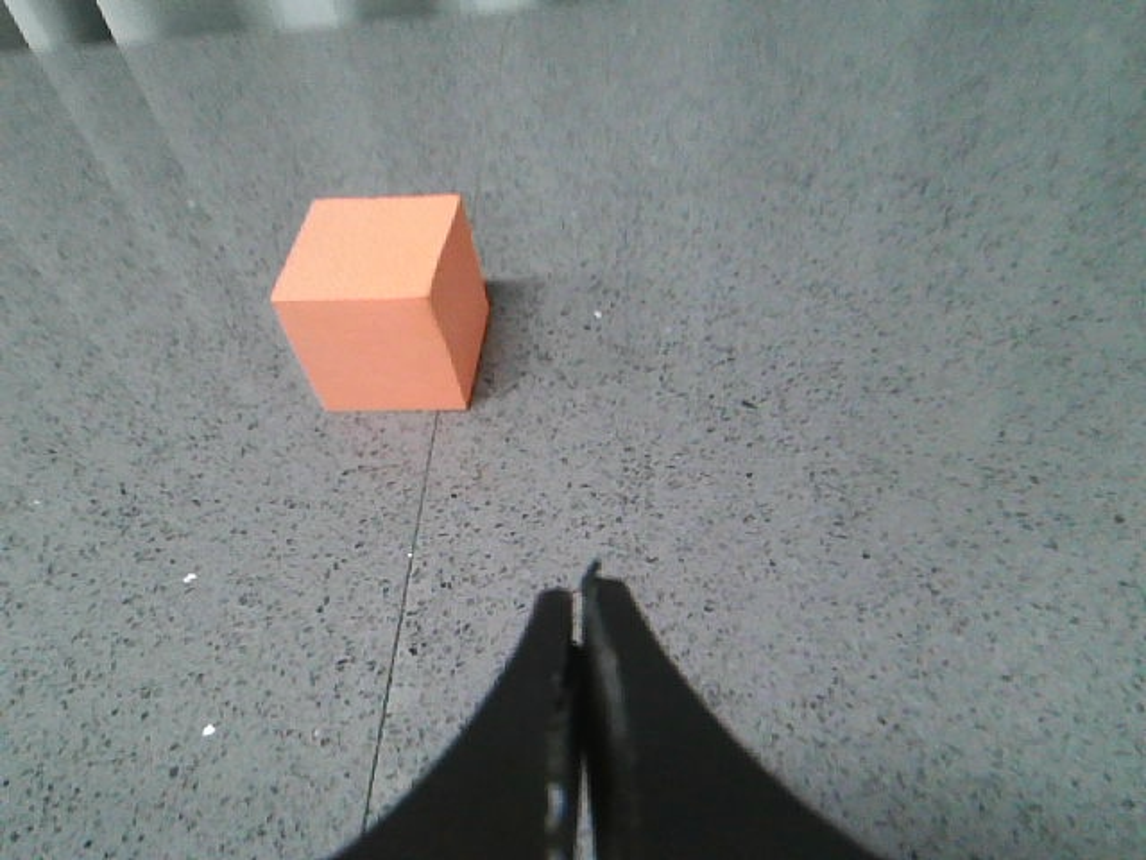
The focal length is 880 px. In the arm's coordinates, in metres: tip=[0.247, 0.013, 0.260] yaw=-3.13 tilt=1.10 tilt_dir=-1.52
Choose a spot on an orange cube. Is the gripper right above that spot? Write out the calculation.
Orange cube: pixel (380, 303)
Spot straight below the gripper: below the picture
Offset right in the picture ~ -0.078 m
Offset up in the picture ~ 0.186 m
Picture right, in the arm's axes = (cos(yaw), sin(yaw)) = (cos(-3.13), sin(-3.13)) = (-1.000, -0.012)
Picture up, in the arm's axes = (-sin(yaw), cos(yaw)) = (0.012, -1.000)
Move = offset right * picture right + offset up * picture up = -0.078 * (-1.000, -0.012) + 0.186 * (0.012, -1.000) = (0.080, -0.185) m
New position = tip + move = (0.247, 0.013) + (0.080, -0.185) = (0.327, -0.172) m
Length of the move = sqrt(0.080**2 + (-0.185)**2) = 0.202 m
Lined up (within 0.02 m)? 0.202 >= 0.02, so no
